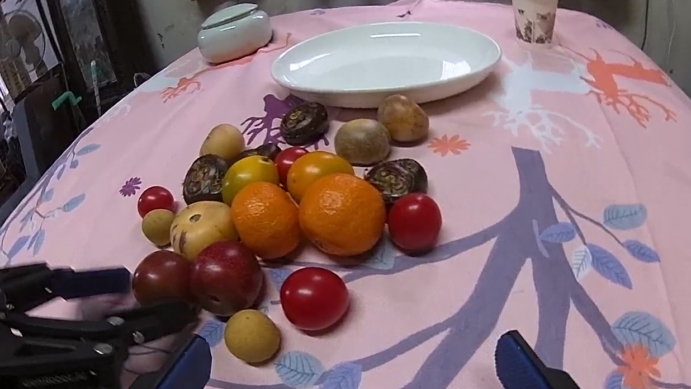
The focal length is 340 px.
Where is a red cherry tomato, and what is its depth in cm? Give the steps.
Position in the image: (313, 295)
Edges: (280, 299), (348, 299)
Span in the image = 348 - 280 = 68 px
Physical span ≈ 3.2 cm
Distance = focal length × physical span / span in the image = 340 × 3.2 / 68 = 16.0 cm
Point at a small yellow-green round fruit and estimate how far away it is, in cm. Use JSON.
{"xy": [251, 335], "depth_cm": 14.7}
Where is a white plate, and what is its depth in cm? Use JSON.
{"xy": [425, 62], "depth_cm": 35.9}
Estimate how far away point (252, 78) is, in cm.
40.9
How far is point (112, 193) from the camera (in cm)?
28.7
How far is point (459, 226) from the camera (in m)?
0.195
